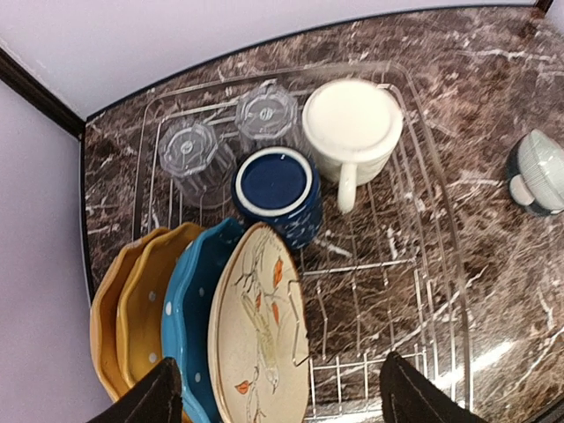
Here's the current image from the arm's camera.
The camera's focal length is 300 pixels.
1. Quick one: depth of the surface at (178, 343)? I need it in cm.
About 15.9 centimeters
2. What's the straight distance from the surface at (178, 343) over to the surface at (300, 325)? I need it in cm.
About 17.7 centimeters
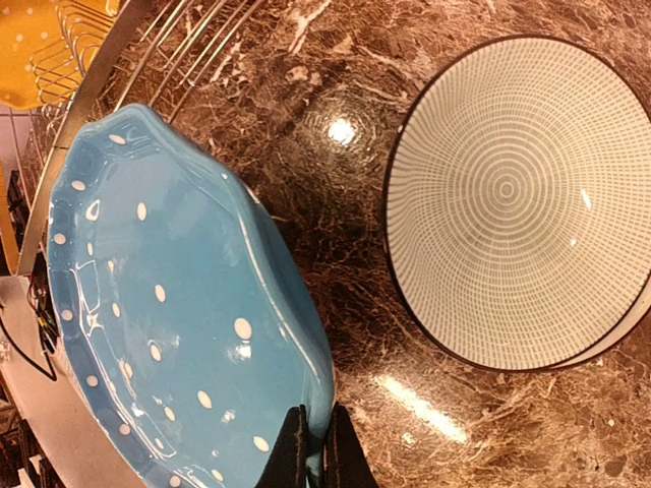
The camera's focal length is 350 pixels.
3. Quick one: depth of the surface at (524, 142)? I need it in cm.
About 12.2 centimeters
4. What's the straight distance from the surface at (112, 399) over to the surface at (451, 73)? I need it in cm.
About 23.4 centimeters
